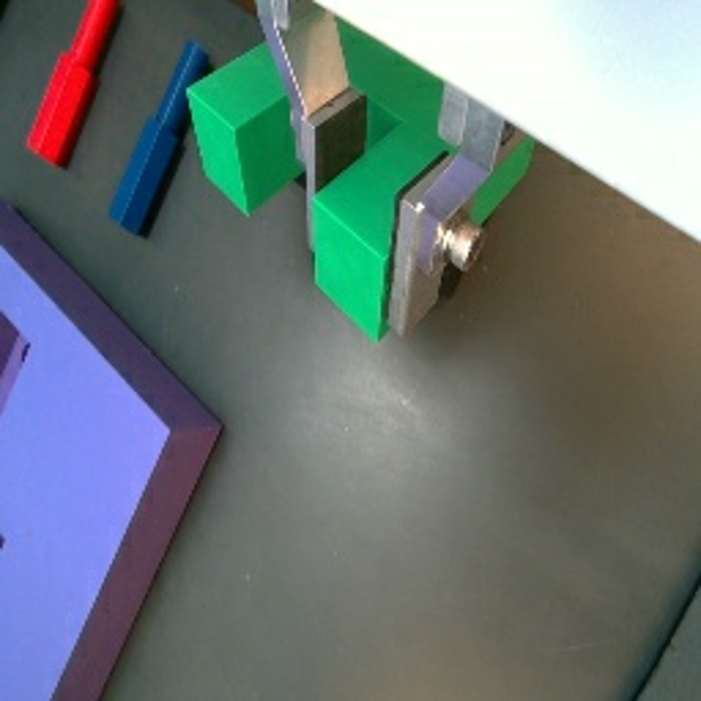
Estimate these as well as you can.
[request] Give me the range from the camera to the point at x=472, y=143. Answer in a sentence.
[reply] Its depth is about 0.105 m.
[request] Given the point at x=680, y=417 and the point at x=179, y=631, return the one closer to the camera. Answer in a sentence.
[reply] It's the point at x=680, y=417.
[request] What's the distance to the point at x=592, y=409 from the camera position? Tell me briefly.
[reply] Roughly 0.213 m from the viewpoint.
[request] I want to know how far the red peg near x=75, y=78 is from the camera. Answer in a sentence.
[reply] The camera is 0.295 m from the red peg near x=75, y=78.
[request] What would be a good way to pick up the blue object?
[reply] Grip it across its narrow sides
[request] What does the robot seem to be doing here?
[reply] Grasping a green part
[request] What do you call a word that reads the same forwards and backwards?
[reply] It is called a palindrome.
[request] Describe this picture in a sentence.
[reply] Metal gripper fingers are closed on a green block-like part above a dark surface, with a red peg, a blue peg and a purple board nearby.
